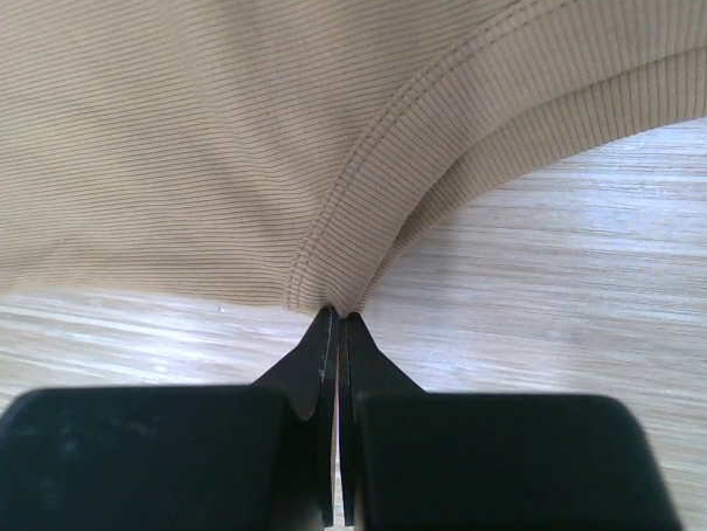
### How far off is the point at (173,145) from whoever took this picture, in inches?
It's roughly 6.0 inches from the lens.

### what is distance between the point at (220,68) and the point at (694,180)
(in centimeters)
About 13.3 centimeters, straight-line.

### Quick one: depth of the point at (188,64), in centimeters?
Maybe 13.6 centimeters.

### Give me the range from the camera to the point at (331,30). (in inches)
Looks like 4.7 inches.

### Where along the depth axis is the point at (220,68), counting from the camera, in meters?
Estimated at 0.133 meters.

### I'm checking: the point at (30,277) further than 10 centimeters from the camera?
yes

